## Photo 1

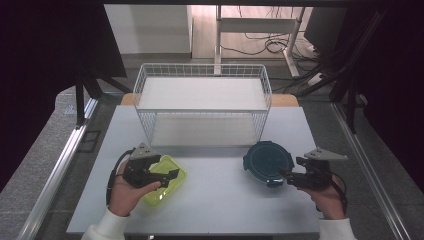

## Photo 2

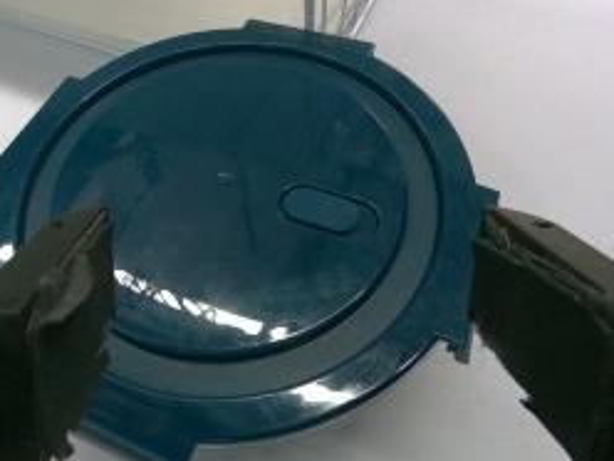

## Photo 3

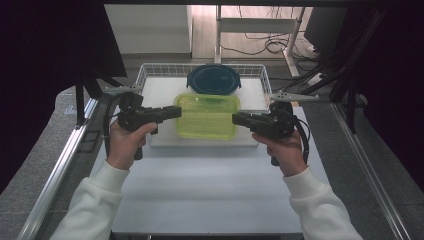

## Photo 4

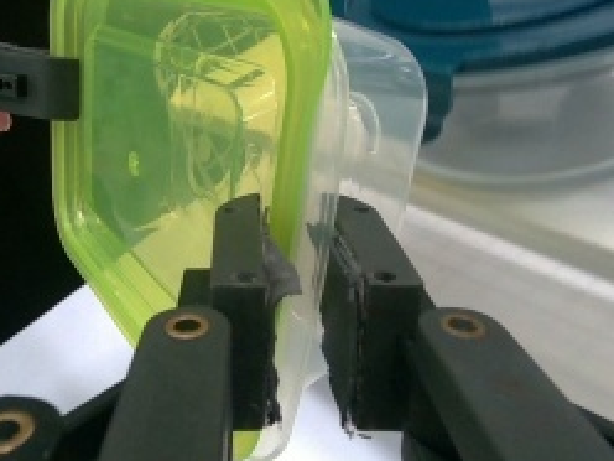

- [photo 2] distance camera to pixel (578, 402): 8.0 centimeters
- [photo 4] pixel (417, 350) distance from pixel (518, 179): 15.9 centimeters
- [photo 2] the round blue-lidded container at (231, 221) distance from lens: 16.5 centimeters
